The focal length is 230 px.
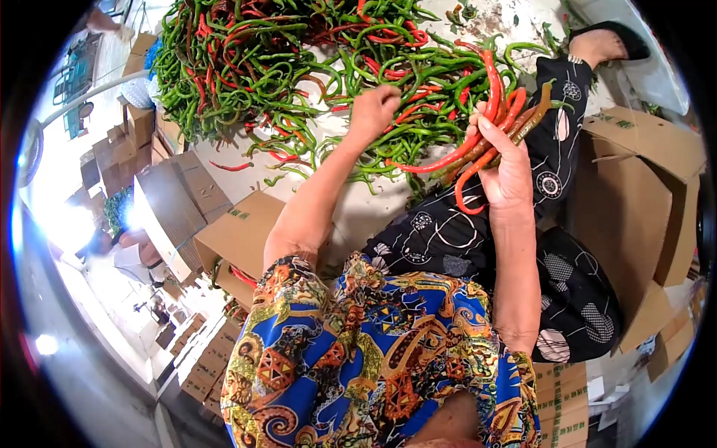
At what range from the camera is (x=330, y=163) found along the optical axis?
332 millimetres

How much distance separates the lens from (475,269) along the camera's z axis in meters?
0.350

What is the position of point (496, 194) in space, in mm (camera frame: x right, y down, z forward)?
(160, -38, 245)

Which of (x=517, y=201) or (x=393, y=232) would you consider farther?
(x=393, y=232)

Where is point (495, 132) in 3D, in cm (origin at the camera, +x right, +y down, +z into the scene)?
(14.7, -10.6, 21.4)

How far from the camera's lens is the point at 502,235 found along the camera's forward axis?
0.839ft

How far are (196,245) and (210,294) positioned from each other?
4.917ft

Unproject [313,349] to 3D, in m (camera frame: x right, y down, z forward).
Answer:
(-0.045, 0.108, 0.176)

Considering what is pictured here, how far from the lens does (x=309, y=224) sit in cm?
33.0

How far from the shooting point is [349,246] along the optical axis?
0.785m

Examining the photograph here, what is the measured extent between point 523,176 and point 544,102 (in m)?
0.123

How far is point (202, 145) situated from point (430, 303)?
1050 mm

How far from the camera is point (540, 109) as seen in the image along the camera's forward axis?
0.199 meters

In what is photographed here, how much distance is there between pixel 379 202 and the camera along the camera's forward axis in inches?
26.00

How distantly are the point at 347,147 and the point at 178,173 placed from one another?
898mm

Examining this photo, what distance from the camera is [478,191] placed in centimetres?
29.7

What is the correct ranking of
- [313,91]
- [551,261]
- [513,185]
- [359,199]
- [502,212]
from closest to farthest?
[513,185] → [502,212] → [551,261] → [313,91] → [359,199]

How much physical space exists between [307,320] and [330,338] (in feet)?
0.086

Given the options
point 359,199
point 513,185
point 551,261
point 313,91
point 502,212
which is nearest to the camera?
point 513,185

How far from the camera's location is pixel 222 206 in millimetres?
820

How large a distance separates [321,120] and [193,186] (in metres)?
0.657

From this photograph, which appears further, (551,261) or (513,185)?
(551,261)

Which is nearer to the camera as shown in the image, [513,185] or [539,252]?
[513,185]
